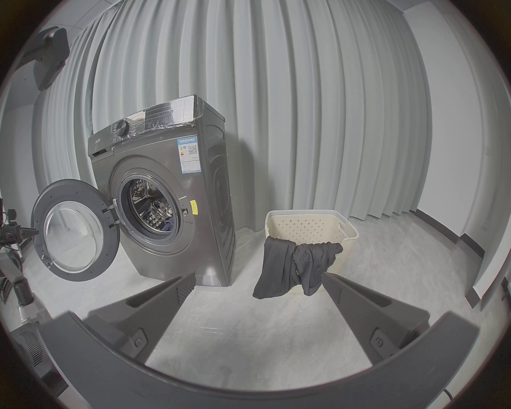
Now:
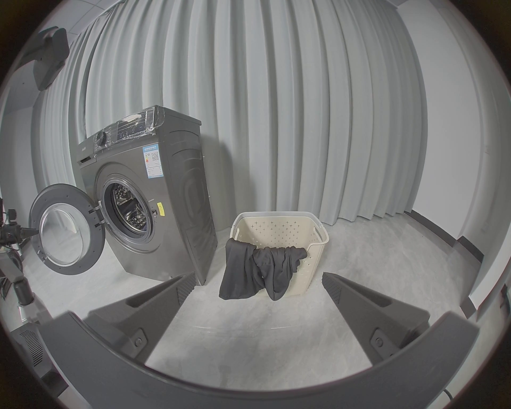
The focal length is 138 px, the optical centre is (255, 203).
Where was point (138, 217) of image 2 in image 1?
[153, 217]
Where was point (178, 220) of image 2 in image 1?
[213, 219]
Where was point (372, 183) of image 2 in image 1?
[382, 183]
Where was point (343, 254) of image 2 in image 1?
[358, 250]
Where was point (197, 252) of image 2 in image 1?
[225, 252]
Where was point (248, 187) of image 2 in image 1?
[267, 185]
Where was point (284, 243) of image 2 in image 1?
[308, 241]
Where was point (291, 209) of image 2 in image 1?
[311, 208]
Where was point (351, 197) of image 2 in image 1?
[363, 196]
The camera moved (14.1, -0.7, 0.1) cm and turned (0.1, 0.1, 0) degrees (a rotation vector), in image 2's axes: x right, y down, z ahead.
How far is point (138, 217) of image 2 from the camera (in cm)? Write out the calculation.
Match in image 1: (153, 217)
Lens distortion: too large to triangulate
Depth by eye ≈ 77.1 cm
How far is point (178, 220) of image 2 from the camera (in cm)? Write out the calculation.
Match in image 1: (213, 219)
Lens distortion: too large to triangulate
Depth by eye ≈ 49.4 cm
